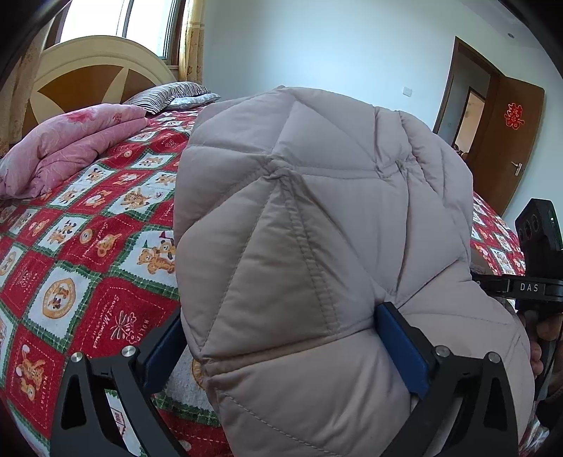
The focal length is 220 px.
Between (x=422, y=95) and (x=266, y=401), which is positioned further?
(x=422, y=95)

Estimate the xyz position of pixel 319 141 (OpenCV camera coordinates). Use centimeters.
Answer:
(2.0, -5.5, 10.9)

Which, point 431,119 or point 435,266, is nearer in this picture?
point 435,266

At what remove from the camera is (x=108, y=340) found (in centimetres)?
11.9

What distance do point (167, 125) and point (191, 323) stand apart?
2.692 feet

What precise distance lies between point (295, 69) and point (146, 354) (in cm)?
238.4

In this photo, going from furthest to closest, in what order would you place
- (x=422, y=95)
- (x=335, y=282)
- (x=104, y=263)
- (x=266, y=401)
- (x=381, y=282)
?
(x=422, y=95) → (x=104, y=263) → (x=381, y=282) → (x=335, y=282) → (x=266, y=401)

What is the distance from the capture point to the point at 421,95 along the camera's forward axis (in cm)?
155.9

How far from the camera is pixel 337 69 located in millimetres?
1598

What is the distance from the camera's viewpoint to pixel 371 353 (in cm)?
8.1

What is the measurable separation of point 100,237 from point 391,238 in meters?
0.298

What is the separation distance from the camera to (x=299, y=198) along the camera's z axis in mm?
92

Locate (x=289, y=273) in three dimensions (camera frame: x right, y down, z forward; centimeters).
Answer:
(0.2, 1.2, 8.4)

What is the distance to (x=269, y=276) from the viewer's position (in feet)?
0.270

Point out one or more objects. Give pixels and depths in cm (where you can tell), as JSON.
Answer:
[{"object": "puffy coat", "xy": [317, 211], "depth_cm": 9.3}, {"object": "bed", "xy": [88, 253]}]

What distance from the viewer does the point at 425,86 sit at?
1.473m

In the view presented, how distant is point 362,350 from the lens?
8.2 cm

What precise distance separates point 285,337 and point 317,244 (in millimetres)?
40
